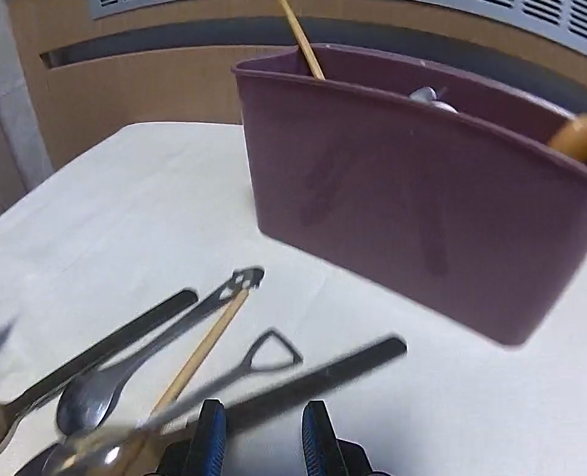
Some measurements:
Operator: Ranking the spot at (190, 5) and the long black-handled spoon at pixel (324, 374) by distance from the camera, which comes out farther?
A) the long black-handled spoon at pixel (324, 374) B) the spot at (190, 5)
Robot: B
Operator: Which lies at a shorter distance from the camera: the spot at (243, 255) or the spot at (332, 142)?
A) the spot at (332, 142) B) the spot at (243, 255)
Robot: A
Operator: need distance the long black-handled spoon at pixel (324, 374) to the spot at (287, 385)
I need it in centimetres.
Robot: 1.7 cm
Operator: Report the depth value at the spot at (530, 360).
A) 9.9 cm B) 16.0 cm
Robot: B
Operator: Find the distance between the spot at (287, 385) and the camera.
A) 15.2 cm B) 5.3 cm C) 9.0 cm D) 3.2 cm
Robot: A
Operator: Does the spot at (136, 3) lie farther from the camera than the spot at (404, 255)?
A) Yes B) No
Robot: A
